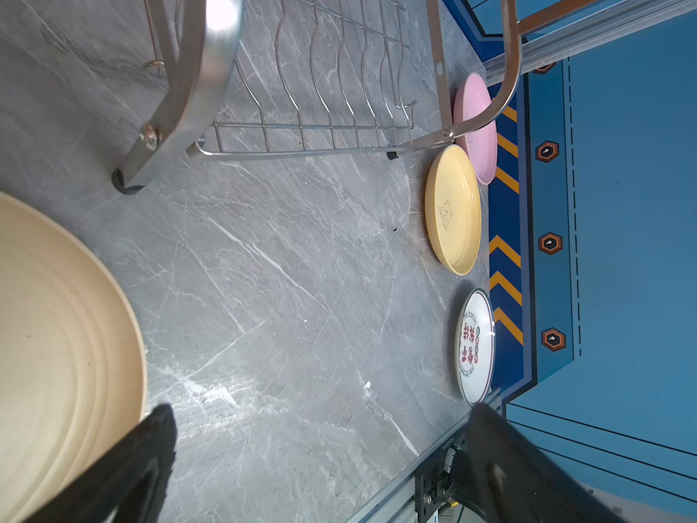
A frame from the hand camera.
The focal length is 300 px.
State the lateral offset of the round cream plate at <26, 378> with respect to the gripper tips. (in m) A rough figure will do. Digits only. Count left as positive. -> 0.15
I need to point straight at the rack at <181, 130>. How much left/right, how much up/down (m)? A rough figure will do. Digits only. Positive means left and up. -> (0.05, 0.07)
After a 0.028 metres push forward along its pointing axis, is the end effector still shy of the rack at <181, 130>? Write 1 for yes and 0 for no. -> 1
How far ahead of the fingertips is the round cream plate at <26, 378>, measured along the gripper's pointing direction (m)? A rough figure will do. Digits only. -> 0.05
